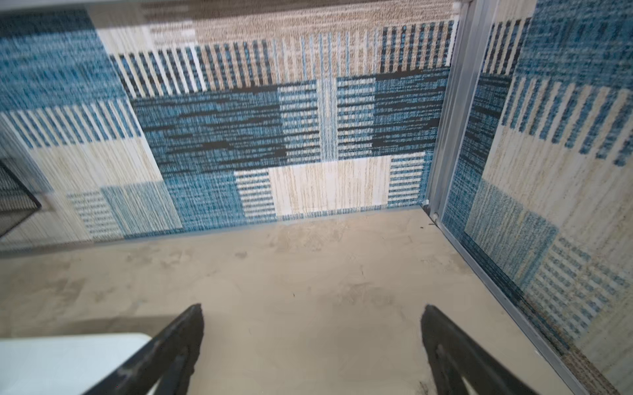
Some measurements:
Along the viewing direction, how far away is the spot at pixel (495, 215)?
Options: 3.6 inches | 7.0 inches | 26.5 inches | 13.6 inches
-> 13.6 inches
From where this photo was taken, how far away is the spot at pixel (168, 131)?
Options: 7.1 inches | 10.7 inches | 16.2 inches
-> 16.2 inches
So how far away from us is the spot at pixel (383, 247) in this picture?
Options: 15.7 inches | 2.3 inches | 4.4 inches | 8.3 inches
-> 15.7 inches
Determine whether the spot at pixel (477, 108) is positioned at a distance of less than 30 inches from the camera.
Options: Yes | No
-> Yes
I'd like the distance from the camera to the spot at pixel (258, 78).
Options: 3.8 inches | 14.9 inches | 7.5 inches | 29.6 inches
-> 14.9 inches
What's the camera depth reading for the spot at pixel (523, 259)?
Options: 12.1 inches | 20.0 inches | 4.4 inches | 7.3 inches
-> 12.1 inches
